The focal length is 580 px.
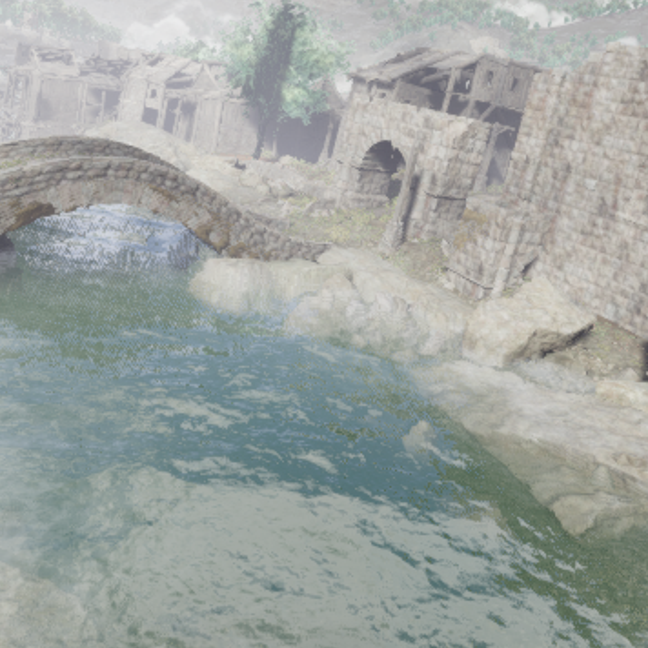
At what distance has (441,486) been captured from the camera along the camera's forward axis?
561 inches

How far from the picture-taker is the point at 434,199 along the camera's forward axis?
2751 centimetres

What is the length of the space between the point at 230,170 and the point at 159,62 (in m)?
33.2

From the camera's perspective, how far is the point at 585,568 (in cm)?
1279

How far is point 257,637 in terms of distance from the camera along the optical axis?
1030 cm

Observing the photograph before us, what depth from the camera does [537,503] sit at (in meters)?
14.3

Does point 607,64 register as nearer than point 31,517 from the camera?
No

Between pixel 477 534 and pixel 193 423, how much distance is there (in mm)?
7024

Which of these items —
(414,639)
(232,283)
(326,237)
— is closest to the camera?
(414,639)

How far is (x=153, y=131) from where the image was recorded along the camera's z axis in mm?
48301

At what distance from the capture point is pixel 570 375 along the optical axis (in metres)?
19.1

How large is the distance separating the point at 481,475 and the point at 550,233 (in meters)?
12.4

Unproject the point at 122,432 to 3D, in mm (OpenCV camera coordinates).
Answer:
(-4796, 2457, 14325)

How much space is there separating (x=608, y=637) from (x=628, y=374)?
373 inches

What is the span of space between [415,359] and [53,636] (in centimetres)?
1272

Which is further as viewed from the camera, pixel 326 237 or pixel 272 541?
pixel 326 237

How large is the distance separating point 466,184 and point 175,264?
14585 millimetres

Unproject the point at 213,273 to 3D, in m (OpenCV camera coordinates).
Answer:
(-4.28, -2.04, 22.43)

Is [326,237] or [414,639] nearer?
[414,639]

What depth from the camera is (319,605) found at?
1112 centimetres

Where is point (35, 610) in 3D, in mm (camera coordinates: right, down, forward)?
(-4312, 4155, 9400)

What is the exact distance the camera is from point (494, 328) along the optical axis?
62.9 feet

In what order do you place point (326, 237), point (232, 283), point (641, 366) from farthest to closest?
point (326, 237), point (232, 283), point (641, 366)
